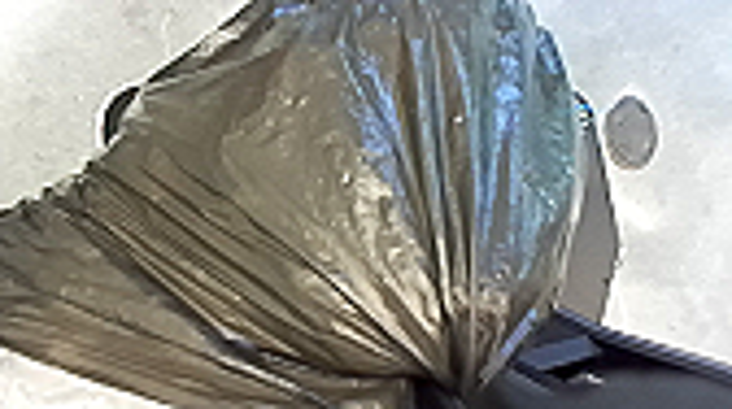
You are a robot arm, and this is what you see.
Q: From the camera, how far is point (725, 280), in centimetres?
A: 120.8 centimetres
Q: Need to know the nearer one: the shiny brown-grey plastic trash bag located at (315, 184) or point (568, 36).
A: the shiny brown-grey plastic trash bag located at (315, 184)
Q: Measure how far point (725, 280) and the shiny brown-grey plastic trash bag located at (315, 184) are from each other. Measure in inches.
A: 61.7 inches
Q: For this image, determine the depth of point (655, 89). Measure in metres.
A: 1.125 metres
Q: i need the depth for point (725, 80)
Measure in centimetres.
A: 123.1 centimetres
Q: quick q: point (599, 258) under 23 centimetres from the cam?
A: nope
